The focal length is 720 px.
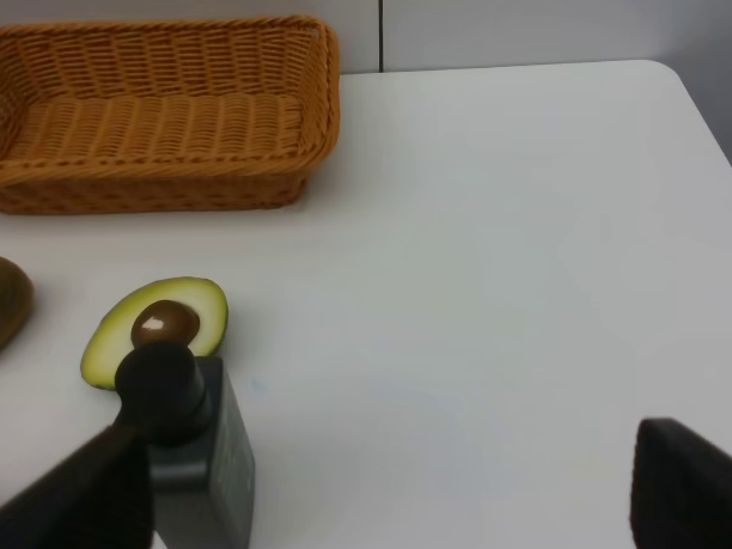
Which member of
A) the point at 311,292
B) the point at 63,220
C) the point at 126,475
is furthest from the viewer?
the point at 63,220

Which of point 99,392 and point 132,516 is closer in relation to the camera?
point 132,516

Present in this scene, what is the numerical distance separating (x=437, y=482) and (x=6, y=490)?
0.237 meters

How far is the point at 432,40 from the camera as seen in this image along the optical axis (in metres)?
0.656

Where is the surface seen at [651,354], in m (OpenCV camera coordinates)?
(0.178, 0.050, 0.453)

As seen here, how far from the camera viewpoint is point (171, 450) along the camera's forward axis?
30.3cm

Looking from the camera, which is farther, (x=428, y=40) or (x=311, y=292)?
(x=428, y=40)

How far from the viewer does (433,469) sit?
1.324ft

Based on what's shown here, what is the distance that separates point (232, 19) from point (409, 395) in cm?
35.9

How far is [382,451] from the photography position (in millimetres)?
412

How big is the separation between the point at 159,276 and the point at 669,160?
1.332ft

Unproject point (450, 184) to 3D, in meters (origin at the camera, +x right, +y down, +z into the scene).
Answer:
(0.067, -0.071, 0.570)

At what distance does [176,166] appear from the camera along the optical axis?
1.579ft

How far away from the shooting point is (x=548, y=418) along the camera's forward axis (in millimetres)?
423

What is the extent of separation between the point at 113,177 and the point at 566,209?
0.326 meters

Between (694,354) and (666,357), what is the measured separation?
0.057 ft

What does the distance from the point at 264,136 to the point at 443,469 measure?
0.329 meters

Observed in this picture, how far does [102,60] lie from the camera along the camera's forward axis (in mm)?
624

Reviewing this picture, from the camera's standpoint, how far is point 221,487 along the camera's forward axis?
0.318m

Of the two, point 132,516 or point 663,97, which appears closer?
point 132,516

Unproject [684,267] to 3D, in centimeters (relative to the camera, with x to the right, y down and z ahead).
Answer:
(22.1, -0.5, 50.4)

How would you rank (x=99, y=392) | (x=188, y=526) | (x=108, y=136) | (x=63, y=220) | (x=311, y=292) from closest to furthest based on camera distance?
(x=188, y=526) → (x=99, y=392) → (x=311, y=292) → (x=63, y=220) → (x=108, y=136)

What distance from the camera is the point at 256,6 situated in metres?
0.624
